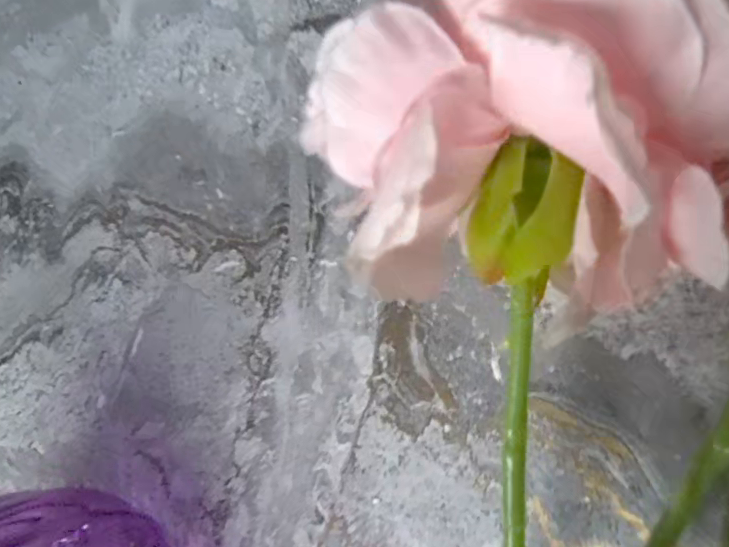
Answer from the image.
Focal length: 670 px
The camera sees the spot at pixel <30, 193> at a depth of twenty-eight centimetres.
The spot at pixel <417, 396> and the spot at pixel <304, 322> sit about four centimetres from each other.
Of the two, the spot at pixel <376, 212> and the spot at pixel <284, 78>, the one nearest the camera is the spot at pixel <376, 212>.
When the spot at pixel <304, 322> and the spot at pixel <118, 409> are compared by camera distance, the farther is the spot at pixel <118, 409>.
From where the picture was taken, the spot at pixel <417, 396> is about sixteen centimetres away.
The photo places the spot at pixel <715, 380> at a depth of twelve centimetres.
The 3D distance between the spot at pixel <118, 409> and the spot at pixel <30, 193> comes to nine centimetres.
